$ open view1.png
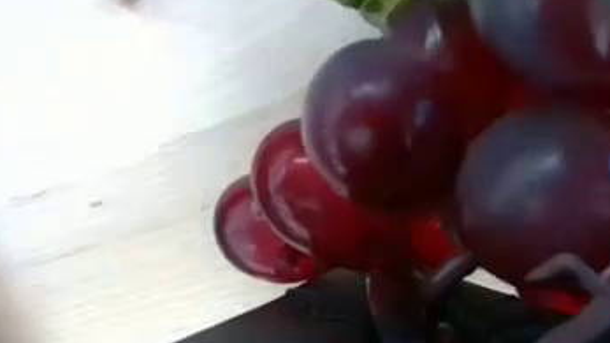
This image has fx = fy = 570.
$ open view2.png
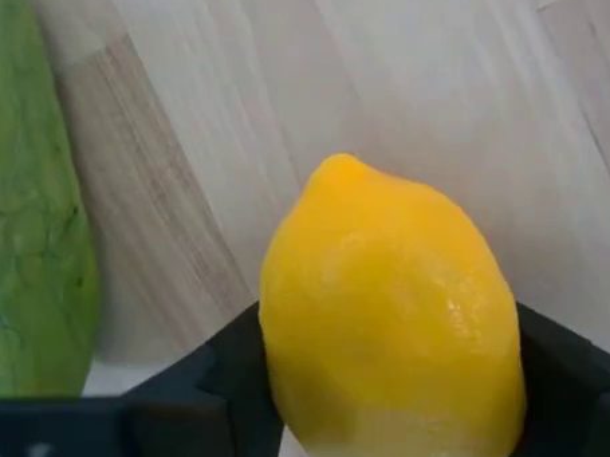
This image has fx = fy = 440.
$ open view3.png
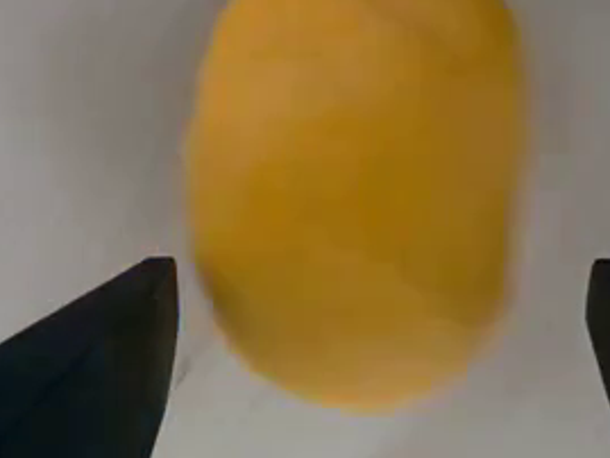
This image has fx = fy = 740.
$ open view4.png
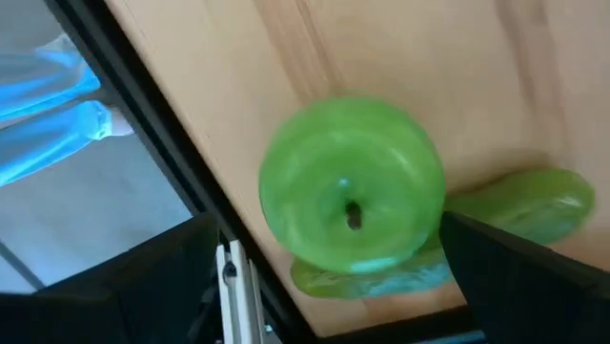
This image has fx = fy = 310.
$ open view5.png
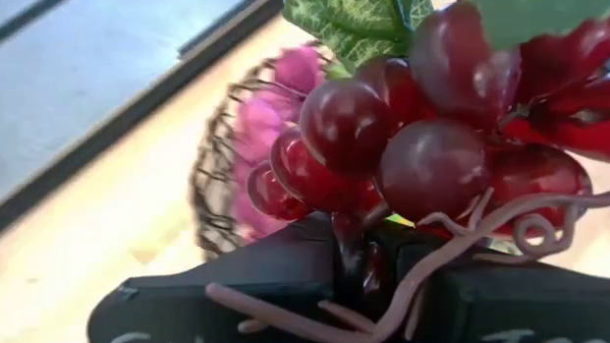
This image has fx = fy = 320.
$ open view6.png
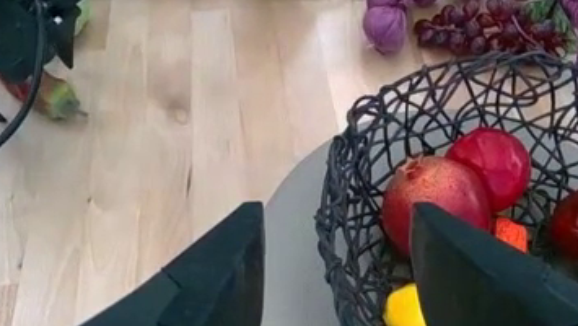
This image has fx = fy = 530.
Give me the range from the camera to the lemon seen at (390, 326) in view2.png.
Around 6.8 cm
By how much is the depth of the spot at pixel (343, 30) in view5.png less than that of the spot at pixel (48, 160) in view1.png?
4.0 cm
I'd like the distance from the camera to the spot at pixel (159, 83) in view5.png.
Around 42.4 cm
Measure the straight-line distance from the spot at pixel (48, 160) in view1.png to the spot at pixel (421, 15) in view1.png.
Around 9.4 cm
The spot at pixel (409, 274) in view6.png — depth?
Around 42.4 cm
